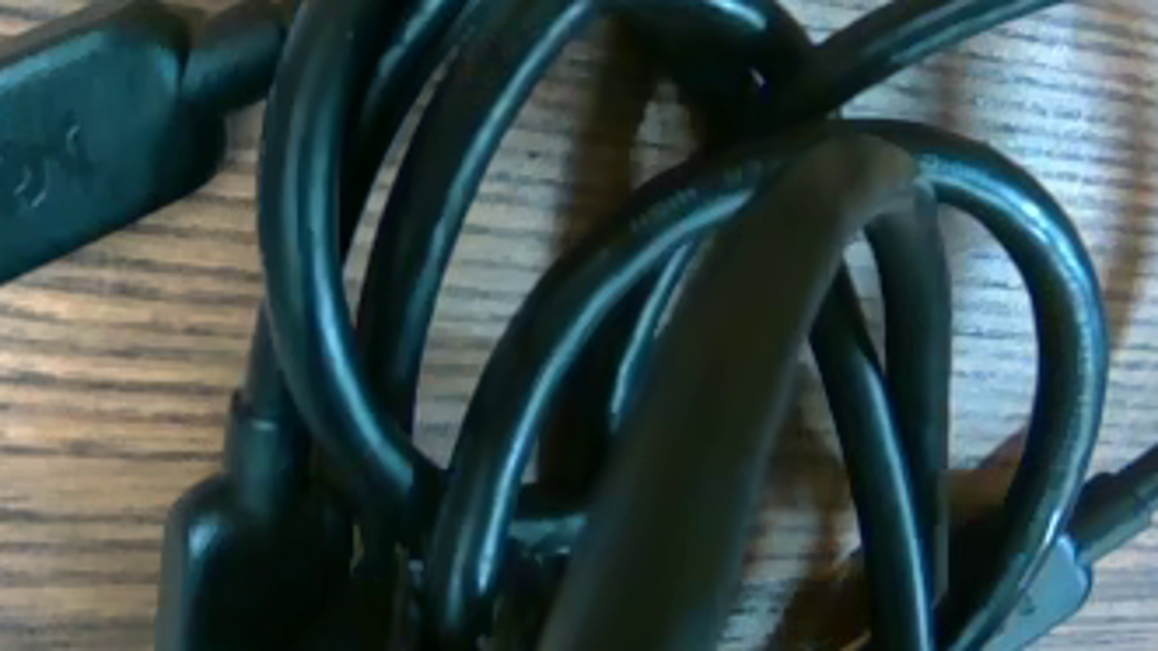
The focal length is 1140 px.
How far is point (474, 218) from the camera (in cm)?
10.2
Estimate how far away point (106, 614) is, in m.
0.099
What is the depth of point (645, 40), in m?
0.101
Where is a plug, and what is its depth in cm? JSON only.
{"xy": [36, 145], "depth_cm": 8.3}
